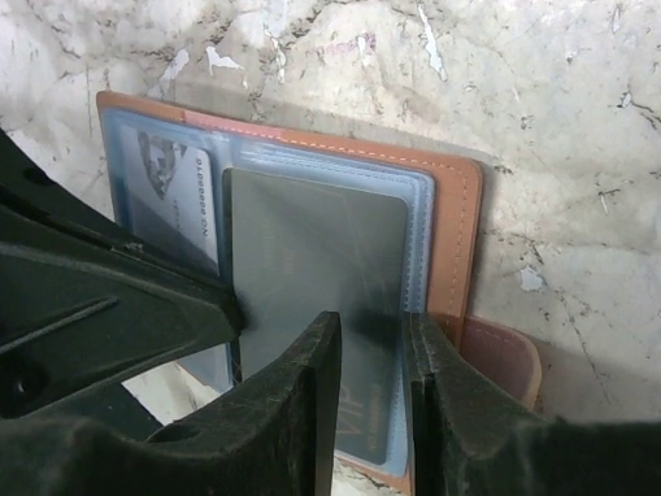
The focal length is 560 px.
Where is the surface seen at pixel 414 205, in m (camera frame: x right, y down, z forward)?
(0.022, -0.011, 0.142)

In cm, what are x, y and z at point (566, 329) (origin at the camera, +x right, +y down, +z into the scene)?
(5.6, 1.9, 12.6)

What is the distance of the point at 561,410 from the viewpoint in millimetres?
131

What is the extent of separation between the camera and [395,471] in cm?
16.7

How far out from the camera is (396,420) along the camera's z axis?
161mm

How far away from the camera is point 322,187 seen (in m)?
0.159

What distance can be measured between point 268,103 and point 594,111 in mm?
105

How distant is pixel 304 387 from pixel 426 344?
3.1cm

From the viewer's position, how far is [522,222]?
12.9 cm

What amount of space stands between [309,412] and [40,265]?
11.3 cm

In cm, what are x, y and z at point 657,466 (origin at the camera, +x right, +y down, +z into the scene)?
(1.9, 1.3, 3.0)

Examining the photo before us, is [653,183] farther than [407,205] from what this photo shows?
No

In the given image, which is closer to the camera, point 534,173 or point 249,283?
point 534,173

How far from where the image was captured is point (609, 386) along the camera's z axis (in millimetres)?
121

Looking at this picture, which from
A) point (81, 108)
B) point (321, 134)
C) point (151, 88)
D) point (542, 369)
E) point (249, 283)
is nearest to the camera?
point (542, 369)

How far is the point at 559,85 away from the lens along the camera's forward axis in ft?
0.385

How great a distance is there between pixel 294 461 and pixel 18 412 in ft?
0.457

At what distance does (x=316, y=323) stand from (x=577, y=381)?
0.063 metres

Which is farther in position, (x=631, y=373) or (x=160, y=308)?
(x=160, y=308)

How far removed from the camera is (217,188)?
188 millimetres

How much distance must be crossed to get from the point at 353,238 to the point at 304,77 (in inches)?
2.09

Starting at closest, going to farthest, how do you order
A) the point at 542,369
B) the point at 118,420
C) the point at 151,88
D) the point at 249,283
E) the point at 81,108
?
the point at 542,369 < the point at 249,283 < the point at 151,88 < the point at 81,108 < the point at 118,420

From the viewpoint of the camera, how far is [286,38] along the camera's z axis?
0.569 ft
